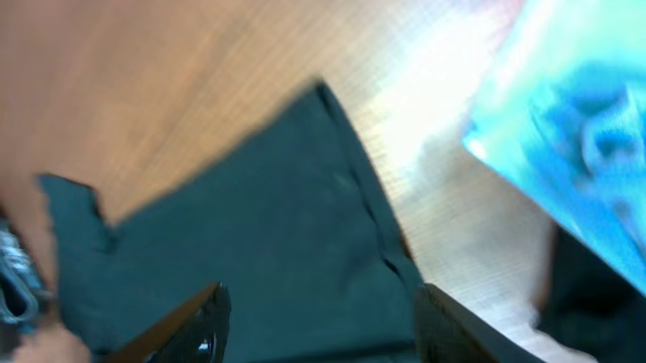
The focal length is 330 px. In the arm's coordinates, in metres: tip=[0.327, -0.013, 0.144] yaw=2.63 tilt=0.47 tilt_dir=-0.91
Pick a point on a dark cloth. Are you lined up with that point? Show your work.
Dark cloth: pixel (593, 316)
Where the gripper would land: (413, 181)
Gap right in the image ≈ 0.107 m
Gap up in the image ≈ -0.059 m
Image right, in the arm's axes = (cos(yaw), sin(yaw)) = (cos(2.63), sin(2.63)) = (-0.872, 0.490)
Image up, in the arm's axes = (-sin(yaw), cos(yaw)) = (-0.490, -0.872)
Move = gap right × image right + gap up × image up = 0.107 × (-0.872, 0.490) + (-0.059) × (-0.490, -0.872) = (-0.064, 0.104) m
New position = tip + move = (0.327, -0.013) + (-0.064, 0.104) = (0.263, 0.091) m
Length of the move = √((-0.064)² + 0.104²) = 0.122 m
Lined up (within 0.02 m)? 0.122 ≥ 0.02, so no
